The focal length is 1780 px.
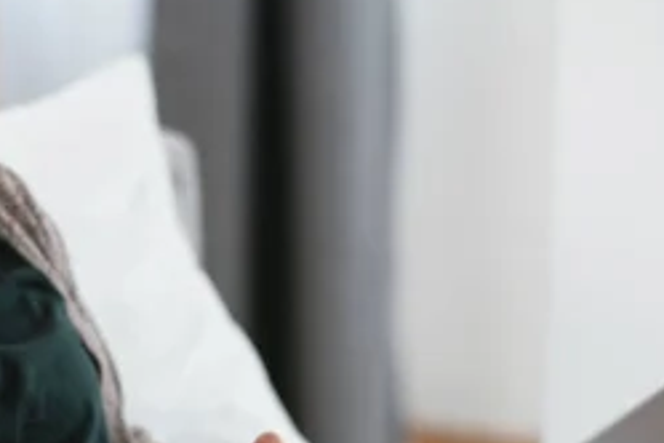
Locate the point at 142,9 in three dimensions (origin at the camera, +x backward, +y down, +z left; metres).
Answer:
(-2.55, -0.30, 0.27)

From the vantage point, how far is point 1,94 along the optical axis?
102 inches

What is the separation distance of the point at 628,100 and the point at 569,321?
0.29m

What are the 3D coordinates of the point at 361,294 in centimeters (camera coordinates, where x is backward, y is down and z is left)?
(-259, 11, -4)

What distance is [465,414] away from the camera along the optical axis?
3116 millimetres

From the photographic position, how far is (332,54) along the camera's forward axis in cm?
250

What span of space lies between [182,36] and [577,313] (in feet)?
2.24

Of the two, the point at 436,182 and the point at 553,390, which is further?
the point at 436,182

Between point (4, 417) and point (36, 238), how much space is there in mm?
246

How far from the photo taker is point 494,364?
306cm

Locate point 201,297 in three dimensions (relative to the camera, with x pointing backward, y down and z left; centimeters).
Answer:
(-181, 8, 13)

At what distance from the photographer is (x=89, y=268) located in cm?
170

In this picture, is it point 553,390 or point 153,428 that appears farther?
point 553,390

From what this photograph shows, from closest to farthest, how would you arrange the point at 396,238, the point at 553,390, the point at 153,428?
the point at 153,428 < the point at 553,390 < the point at 396,238

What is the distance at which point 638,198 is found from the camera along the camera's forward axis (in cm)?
218

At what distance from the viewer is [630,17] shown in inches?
84.7

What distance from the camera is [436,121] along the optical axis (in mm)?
2985

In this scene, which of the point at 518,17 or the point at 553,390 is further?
the point at 518,17

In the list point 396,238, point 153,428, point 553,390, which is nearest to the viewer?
point 153,428

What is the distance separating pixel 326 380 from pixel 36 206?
113cm

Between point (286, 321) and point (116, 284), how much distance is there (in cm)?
91

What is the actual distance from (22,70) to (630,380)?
1001mm

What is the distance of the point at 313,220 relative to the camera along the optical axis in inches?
100
